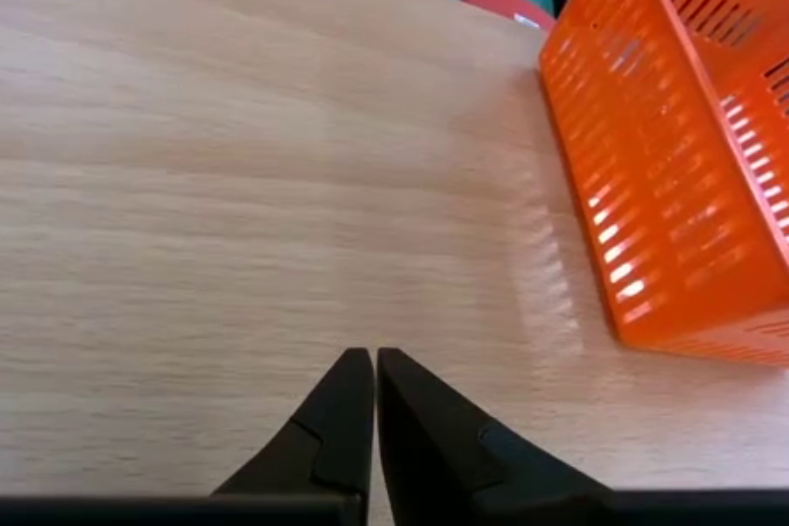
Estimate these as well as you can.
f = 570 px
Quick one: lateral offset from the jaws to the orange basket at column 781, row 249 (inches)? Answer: Right 3.4 in.
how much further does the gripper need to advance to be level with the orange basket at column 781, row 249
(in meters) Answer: 0.023 m.
